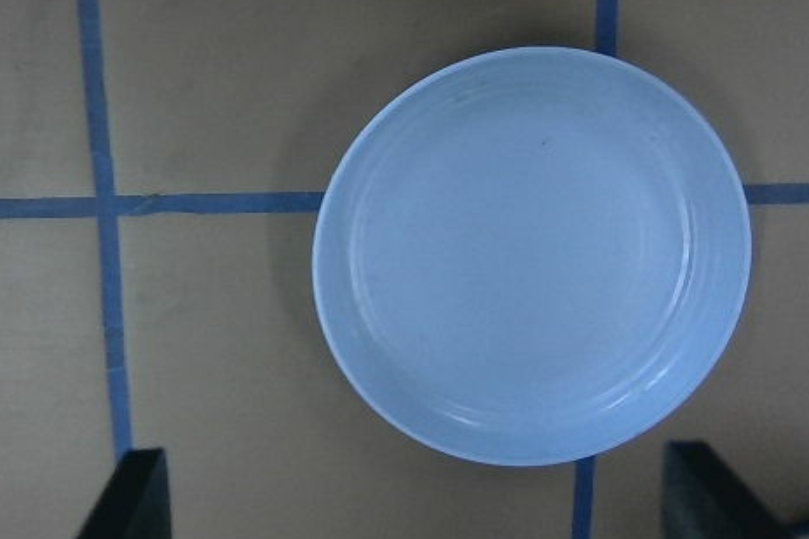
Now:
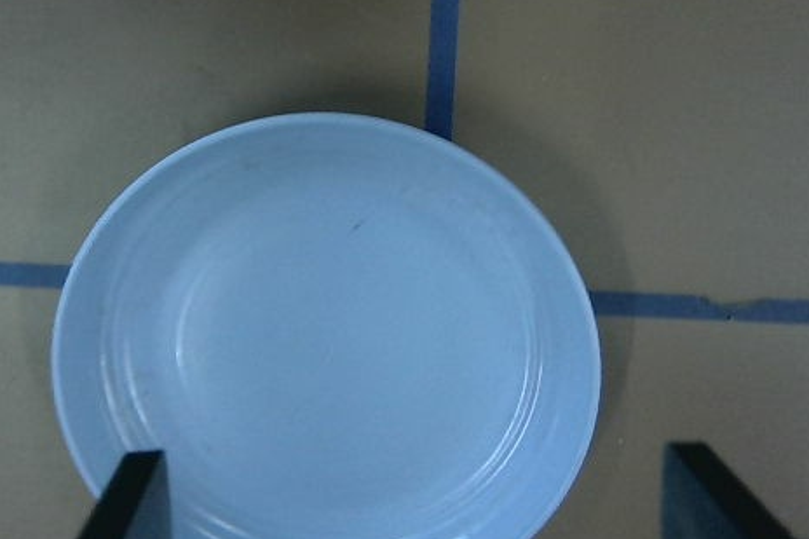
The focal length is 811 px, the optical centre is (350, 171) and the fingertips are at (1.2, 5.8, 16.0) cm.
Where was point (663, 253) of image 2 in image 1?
[786, 150]
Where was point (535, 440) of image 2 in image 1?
[693, 310]
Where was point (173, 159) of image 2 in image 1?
[406, 95]
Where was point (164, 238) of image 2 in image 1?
[392, 162]
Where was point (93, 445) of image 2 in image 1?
[342, 336]
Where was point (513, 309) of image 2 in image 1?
[674, 203]
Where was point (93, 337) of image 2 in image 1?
[339, 247]
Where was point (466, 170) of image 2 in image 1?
[639, 86]
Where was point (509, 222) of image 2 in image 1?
[670, 129]
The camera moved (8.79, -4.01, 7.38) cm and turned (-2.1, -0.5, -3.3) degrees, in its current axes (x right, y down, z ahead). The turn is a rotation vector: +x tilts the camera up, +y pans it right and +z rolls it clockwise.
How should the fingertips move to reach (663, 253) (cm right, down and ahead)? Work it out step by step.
In image 1: (786, 150)
Lens distortion: small
Corrected for the turn = (786, 150) rotated by (2.1, 0.5, 3.3) degrees = (797, 146)
Shift in x = 797 − 663 = 134 px
Pixels from centre = 797 − 350 = 447 px
Depth = (focal length × move right − pixels from centre × move ahead) ÷ shift = (811 × 8.79 − 447 × 7.38) ÷ 134 = (7128.69 − 3298.86) ÷ 134 = 3829.83 ÷ 134 = 28.6 cm
Right of the camera = (x − centre x) × depth ÷ focal length = (663 − 350) × 28.6 ÷ 811 = 11.0 cm
Down from the camera = (y − centre y) × depth ÷ focal length = (253 − 171) × 28.6 ÷ 811 = 2.9 cm
From the fingertips = (right, down, depth) − fingertips = (11.0, 2.9, 28.6) − (1.2, 5.8, 16.0) = (9.8, -2.9, 12.6) cm
Would closing now pinch that exact spot? no
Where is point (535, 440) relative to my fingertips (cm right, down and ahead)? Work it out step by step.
In image 1: (693, 310)
Lens distortion: small
Corrected for the turn = (693, 310) rotated by (2.1, 0.5, 3.3) degrees = (692, 300)
Shift in x = 692 − 535 = 157 px
Pixels from centre = 692 − 350 = 342 px
Depth = (focal length × move right − pixels from centre × move ahead) ÷ shift = (811 × 8.79 − 342 × 7.38) ÷ 157 = (7128.69 − 2523.96) ÷ 157 = 4604.73 ÷ 157 = 29.3 cm
Right of the camera = (x − centre x) × depth ÷ focal length = (535 − 350) × 29.3 ÷ 811 = 6.7 cm
Down from the camera = (y − centre y) × depth ÷ focal length = (440 − 171) × 29.3 ÷ 811 = 9.7 cm
From the fingertips = (right, down, depth) − fingertips = (6.7, 9.7, 29.3) − (1.2, 5.8, 16.0) = (5.5, 3.9, 13.3) cm
Would closing now pinch that exact spot? no
